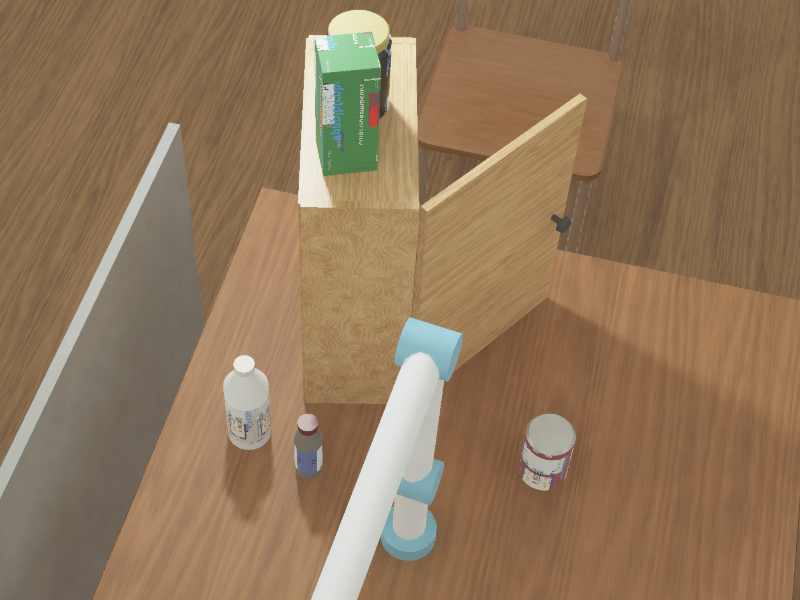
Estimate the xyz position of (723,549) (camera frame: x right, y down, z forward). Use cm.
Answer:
(48.0, 37.0, 205.8)

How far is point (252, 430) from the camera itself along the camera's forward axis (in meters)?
2.088

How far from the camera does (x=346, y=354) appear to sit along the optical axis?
2083 mm

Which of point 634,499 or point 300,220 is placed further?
point 634,499

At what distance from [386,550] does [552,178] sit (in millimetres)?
599

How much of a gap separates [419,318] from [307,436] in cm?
23.7

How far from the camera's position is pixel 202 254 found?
3.531 m

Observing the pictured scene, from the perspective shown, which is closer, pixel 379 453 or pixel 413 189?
pixel 379 453

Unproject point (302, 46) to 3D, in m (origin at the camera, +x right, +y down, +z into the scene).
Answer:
(-0.283, -0.735, 4.019)

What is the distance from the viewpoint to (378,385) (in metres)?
2.150

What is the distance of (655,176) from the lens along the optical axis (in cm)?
376.0

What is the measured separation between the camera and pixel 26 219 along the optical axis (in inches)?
140.89

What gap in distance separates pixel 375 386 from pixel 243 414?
221 millimetres

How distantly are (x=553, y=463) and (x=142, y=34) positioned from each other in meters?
2.429

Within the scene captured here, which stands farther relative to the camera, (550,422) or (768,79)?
(768,79)

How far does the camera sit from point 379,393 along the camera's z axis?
85.33 inches

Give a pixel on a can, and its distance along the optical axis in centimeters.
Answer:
(546,451), 202.1 centimeters

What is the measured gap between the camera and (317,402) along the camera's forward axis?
218.6cm
